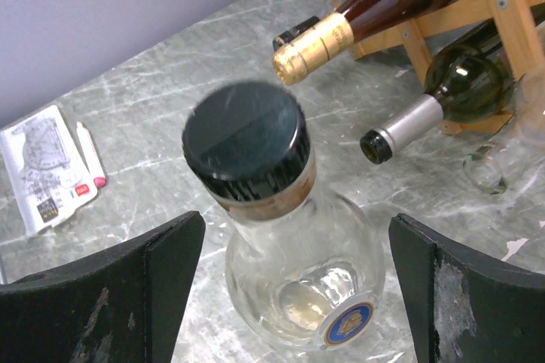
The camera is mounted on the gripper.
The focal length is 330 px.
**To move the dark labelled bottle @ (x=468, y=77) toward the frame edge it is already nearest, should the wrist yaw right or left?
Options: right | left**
left

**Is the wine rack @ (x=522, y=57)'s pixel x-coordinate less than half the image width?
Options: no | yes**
no

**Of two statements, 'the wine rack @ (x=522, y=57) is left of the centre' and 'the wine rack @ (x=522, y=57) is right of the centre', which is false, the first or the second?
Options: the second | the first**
the first

